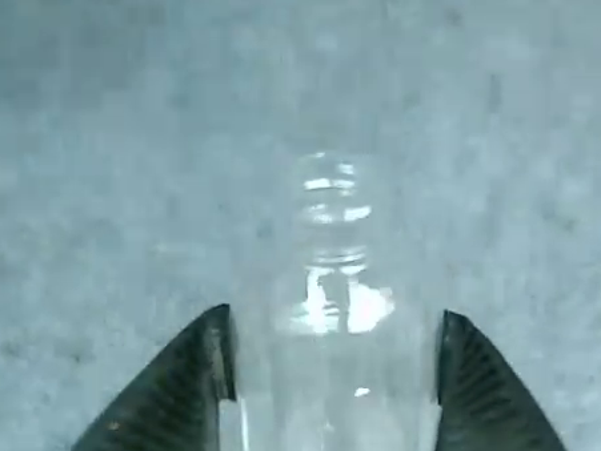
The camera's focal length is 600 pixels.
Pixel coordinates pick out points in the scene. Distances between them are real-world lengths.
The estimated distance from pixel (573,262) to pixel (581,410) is 65 mm.
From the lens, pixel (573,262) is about 235 mm away.
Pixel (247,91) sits 219 mm from the camera.
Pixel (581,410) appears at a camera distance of 248 mm.
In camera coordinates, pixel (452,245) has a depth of 233 mm.
